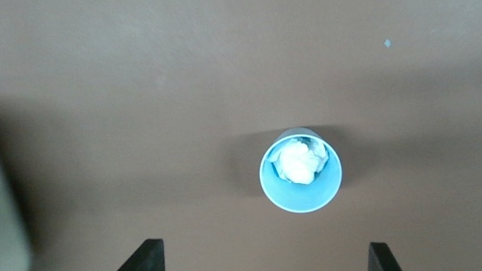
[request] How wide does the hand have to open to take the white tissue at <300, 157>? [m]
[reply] 0.06 m wide.
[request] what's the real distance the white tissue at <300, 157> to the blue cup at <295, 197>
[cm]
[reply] Looks like 4 cm.
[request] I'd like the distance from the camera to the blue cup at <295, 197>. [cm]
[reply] 36 cm, roughly.
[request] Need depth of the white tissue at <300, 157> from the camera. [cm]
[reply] Looks like 36 cm.
